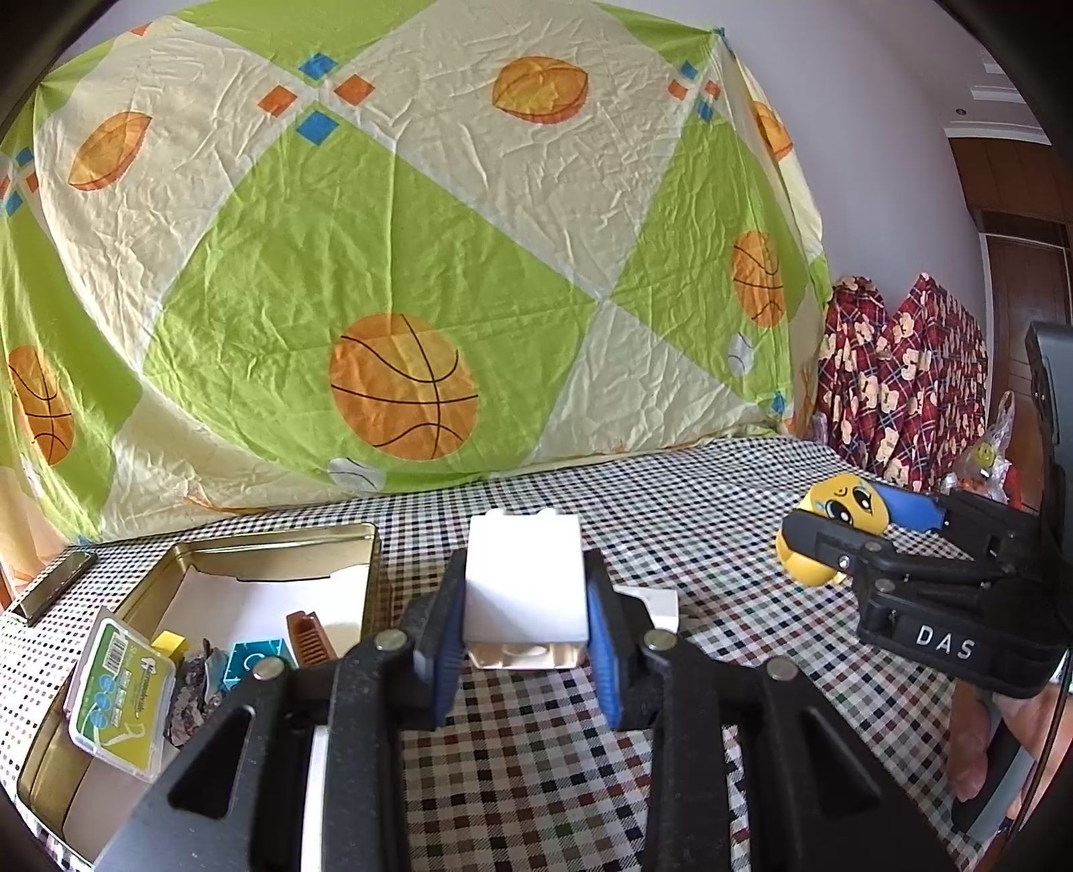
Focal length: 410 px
**Question:** If I poke the open gold tin near (274,545) on its right side, will it slide toward the centre of the photo?
**Answer:** no

**Question:** To centre the open gold tin near (274,545) in the next shot, should the wrist yaw left or right?
**Answer:** left

